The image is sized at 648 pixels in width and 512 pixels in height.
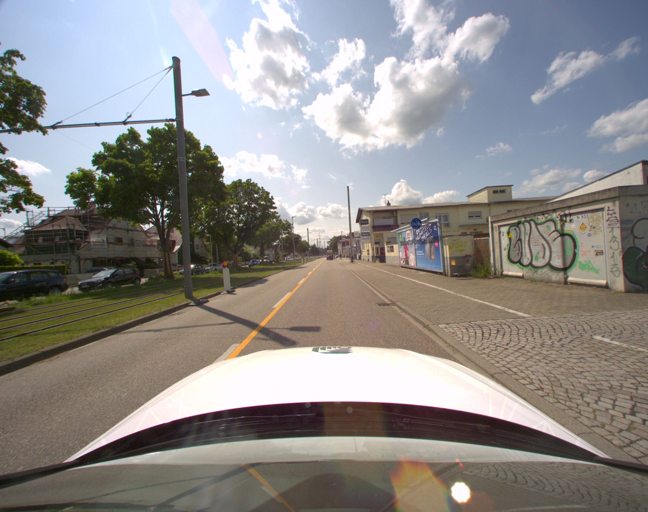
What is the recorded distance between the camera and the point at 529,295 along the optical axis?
6.61 metres

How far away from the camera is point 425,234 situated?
48.1 ft

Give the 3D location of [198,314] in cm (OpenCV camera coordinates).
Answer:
(-379, 174, 709)

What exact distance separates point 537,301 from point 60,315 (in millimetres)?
14267

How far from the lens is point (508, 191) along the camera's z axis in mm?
35067

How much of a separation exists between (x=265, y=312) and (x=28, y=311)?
1055cm

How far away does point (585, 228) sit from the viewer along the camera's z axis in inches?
277

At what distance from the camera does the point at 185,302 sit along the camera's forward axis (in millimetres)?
8905

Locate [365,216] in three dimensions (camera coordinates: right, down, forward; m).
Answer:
(5.79, -5.86, 37.53)

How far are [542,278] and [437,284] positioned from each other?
3.37m

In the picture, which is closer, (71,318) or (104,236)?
(71,318)

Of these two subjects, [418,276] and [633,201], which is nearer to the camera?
[633,201]

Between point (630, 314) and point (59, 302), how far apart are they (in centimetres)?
1973

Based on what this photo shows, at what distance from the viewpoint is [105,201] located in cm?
1767

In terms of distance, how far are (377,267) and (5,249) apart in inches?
1318

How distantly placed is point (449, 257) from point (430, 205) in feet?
83.5

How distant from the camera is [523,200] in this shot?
113ft

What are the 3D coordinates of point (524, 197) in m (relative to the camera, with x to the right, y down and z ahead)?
(32.13, -9.19, 39.71)

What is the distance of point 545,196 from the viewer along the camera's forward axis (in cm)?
3976

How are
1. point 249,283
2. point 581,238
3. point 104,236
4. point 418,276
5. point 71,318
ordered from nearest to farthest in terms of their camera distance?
point 581,238
point 71,318
point 418,276
point 249,283
point 104,236

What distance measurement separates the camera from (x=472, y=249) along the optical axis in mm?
12312

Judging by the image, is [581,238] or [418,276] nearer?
[581,238]

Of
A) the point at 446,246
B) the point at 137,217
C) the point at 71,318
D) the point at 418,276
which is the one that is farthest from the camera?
the point at 137,217
